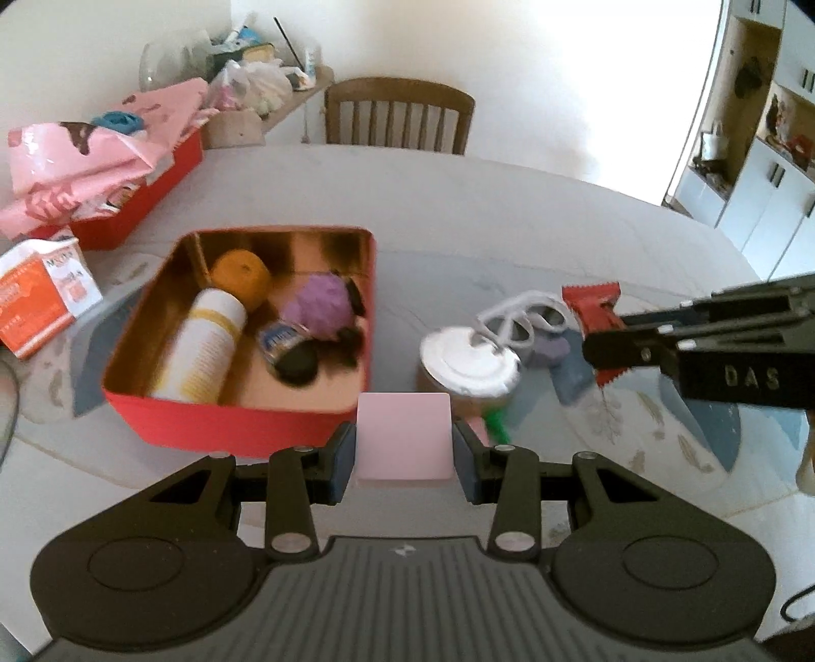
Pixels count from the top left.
[request] For a robot that picked up the round silver-lidded tin near 466,364, which way would it carry it to reach the purple toy, left or right in the frame?
[reply] left
[request] if the fingers only open to 0.02 meters, is the purple toy narrow enough for them?
[reply] no
[request] To move the open red tin near 239,425 onto the spot where the purple toy near 319,305 is, which way and how far in camera left/right, up/down and forward/back?
[reply] right: 0.034 meters, up: 0.074 meters and forward: 0.066 meters
[request] one word, left or right: which side of the round silver-lidded tin near 466,364 is the white bottle on in the picture?
[reply] left
